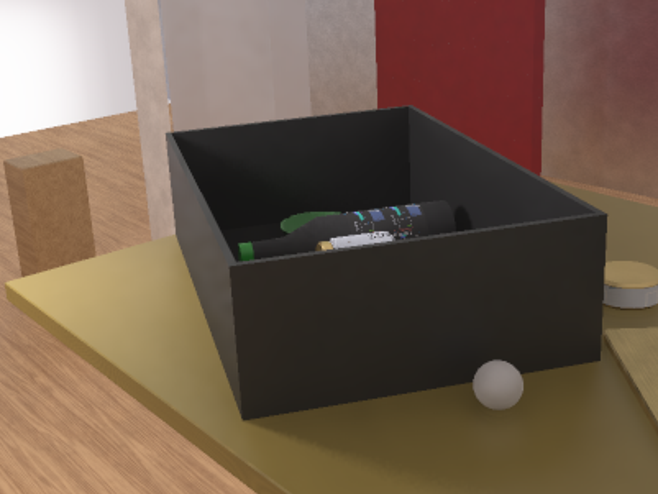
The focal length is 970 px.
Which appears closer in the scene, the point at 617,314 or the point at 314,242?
the point at 617,314

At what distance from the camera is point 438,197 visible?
1.481 m

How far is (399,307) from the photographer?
99.6 centimetres

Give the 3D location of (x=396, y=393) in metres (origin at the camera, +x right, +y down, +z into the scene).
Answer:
(0.071, 0.154, 1.028)

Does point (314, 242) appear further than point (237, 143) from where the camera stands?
No

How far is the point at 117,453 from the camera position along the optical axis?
2.212 meters

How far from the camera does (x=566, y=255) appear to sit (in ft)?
3.369

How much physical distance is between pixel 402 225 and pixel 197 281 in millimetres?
294

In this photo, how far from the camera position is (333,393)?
1.008 m

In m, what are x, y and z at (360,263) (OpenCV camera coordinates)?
(0.031, 0.016, 0.968)

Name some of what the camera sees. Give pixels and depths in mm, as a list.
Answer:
- can (632,286): 1188 mm
- ball (498,384): 966 mm

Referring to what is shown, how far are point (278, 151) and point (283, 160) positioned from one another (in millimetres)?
16

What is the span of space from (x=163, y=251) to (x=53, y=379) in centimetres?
124.6

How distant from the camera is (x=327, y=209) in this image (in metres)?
1.581

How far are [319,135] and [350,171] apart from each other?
8.2cm

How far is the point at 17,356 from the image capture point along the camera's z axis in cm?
270.5

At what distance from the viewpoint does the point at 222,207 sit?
153.3 centimetres
